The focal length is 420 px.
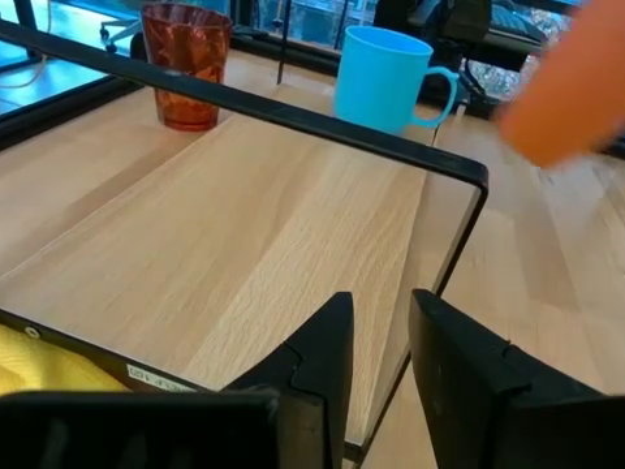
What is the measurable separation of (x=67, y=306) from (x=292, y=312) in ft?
0.371

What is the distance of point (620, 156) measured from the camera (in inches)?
25.79

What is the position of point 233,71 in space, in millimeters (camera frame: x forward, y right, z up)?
(661, -121, 253)

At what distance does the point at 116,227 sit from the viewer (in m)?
0.268

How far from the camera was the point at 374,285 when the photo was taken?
262 mm

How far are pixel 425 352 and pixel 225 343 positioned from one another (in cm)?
14.6

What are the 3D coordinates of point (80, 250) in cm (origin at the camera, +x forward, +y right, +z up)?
(24.6, -13.2, -0.9)

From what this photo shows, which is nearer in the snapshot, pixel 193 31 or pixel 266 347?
pixel 266 347

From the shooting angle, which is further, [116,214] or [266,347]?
[116,214]

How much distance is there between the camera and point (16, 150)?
15.38 inches

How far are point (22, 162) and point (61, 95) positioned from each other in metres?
0.118

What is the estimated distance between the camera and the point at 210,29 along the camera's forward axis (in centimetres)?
42.9

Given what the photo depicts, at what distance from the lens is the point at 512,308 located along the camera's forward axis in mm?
325

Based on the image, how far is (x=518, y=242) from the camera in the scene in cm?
40.3

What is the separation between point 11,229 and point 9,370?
0.480ft

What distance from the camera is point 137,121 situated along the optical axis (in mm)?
476

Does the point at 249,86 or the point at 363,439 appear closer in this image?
the point at 363,439

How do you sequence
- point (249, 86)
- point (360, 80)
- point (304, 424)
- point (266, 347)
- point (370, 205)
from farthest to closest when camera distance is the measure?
1. point (249, 86)
2. point (360, 80)
3. point (370, 205)
4. point (266, 347)
5. point (304, 424)

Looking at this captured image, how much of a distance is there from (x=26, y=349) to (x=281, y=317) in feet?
0.397

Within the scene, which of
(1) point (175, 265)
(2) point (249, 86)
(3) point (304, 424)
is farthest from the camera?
(2) point (249, 86)

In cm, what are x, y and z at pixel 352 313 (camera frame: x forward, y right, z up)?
(9.3, 0.9, -1.7)

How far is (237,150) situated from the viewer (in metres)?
0.373

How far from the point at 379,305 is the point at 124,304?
0.459 feet
